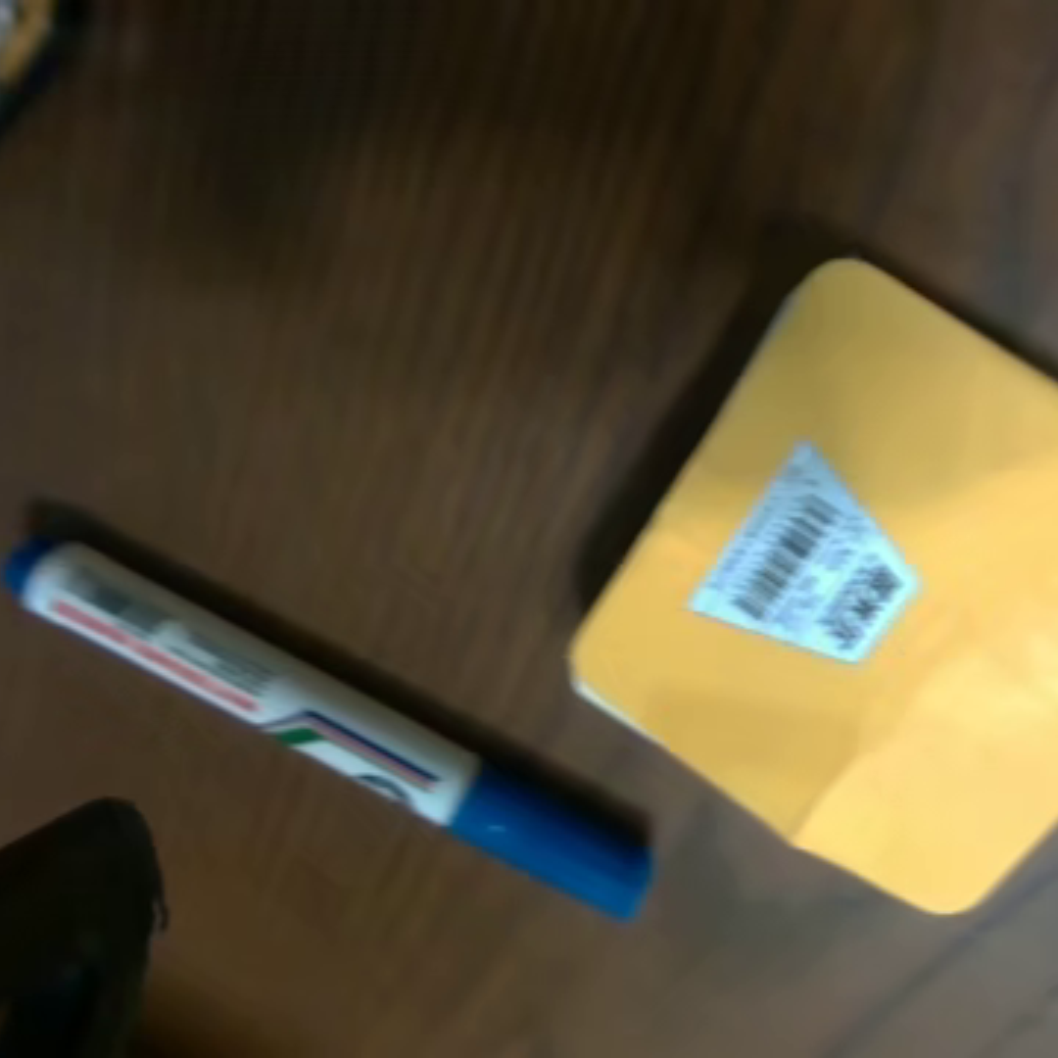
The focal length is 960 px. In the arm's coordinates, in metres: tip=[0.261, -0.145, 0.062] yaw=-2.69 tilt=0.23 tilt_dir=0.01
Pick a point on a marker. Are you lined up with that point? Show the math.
Marker: at (77, 589)
Spot straight below the gripper: (693, 628)
Error right in the image ≈ -0.119 m
Error up in the image ≈ -0.008 m (measured in the arm's xy plane; from this camera angle, the point appears above the landing spot)
Image right, in the arm's axes = (cos(yaw), sin(yaw)) = (cos(-2.69), sin(-2.69)) = (-0.900, -0.436)
Image up, in the arm's axes = (-sin(yaw), cos(yaw)) = (0.436, -0.900)
Move = error right × image right + error up × image up = -0.119 × (-0.900, -0.436) + (-0.008) × (0.436, -0.900) = (0.104, 0.059) m
New position = tip + move = (0.261, -0.145) + (0.104, 0.059) = (0.365, -0.086) m
Length of the move = √(0.104² + 0.059²) = 0.120 m
Lined up (within 0.02 m)? 0.120 ≥ 0.02, so no
